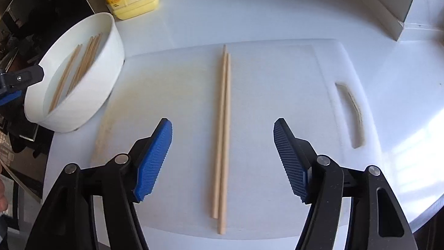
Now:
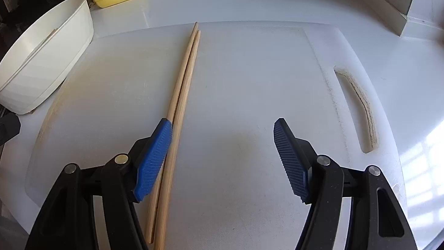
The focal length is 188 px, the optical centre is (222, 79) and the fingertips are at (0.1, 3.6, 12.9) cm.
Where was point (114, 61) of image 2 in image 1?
[156, 82]
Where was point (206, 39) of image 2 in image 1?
[234, 61]
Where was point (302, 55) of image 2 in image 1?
[310, 72]
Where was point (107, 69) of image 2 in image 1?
[151, 89]
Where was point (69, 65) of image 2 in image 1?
[109, 85]
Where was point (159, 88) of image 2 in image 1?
[205, 106]
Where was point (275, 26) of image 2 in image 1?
[288, 45]
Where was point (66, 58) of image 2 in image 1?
[108, 81]
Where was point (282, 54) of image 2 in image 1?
[295, 72]
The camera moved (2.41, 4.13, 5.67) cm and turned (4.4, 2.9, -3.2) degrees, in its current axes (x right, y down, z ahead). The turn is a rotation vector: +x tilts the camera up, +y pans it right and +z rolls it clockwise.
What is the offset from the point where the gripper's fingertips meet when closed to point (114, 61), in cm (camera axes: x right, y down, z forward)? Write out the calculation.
Same point in image 1: (156, 82)
Lens distortion: large, but it mostly cancels out here
Without the rotation = (156, 82) rotated by (-4.4, -2.9, 3.2) degrees = (144, 93)
Parallax in y = 93 - 61 = 32 px
Pixels from centre = 93 - 79 = 14 px
Depth = (focal length * move down - pixels from centre * move ahead) / parallax = (188 * 4.13 - 14 * 5.67) / 32 = (776.44 - 79.38) / 32 = 697.06 / 32 = 21.8 cm
Right of the camera: about -14.4 cm
Down from the camera: about -2.4 cm
From the fingertips = (right, down, depth) - fingertips = (-14.4, -2.4, 21.8) - (0.1, 3.6, 12.9) = (-14.5, -6.0, 8.9) cm
Would the fingertips close on that exact spot? no
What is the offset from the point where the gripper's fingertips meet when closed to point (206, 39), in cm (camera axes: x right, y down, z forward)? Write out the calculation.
Same point in image 1: (234, 61)
Lens distortion: small
Without the rotation = (234, 61) rotated by (-4.4, -2.9, 3.2) degrees = (225, 76)
Parallax in y = 76 - 39 = 37 px
Pixels from centre = 76 - 79 = -3 px
Depth = (focal length * move down - pixels from centre * move ahead) / parallax = (188 * 4.13 - (-3) * 5.67) / 37 = (776.44 - (-17.01)) / 37 = 793.45 / 37 = 21.4 cm
Right of the camera = (x - centre x) * depth / focal length = (206 - 222) * 21.4 / 188 = -1.8 cm
Down from the camera = (y - centre y) * depth / focal length = (39 - 79) * 21.4 / 188 = -4.6 cm
From the fingertips = (right, down, depth) - fingertips = (-1.8, -4.6, 21.4) - (0.1, 3.6, 12.9) = (-1.9, -8.2, 8.5) cm
Would the fingertips close on that exact spot? no
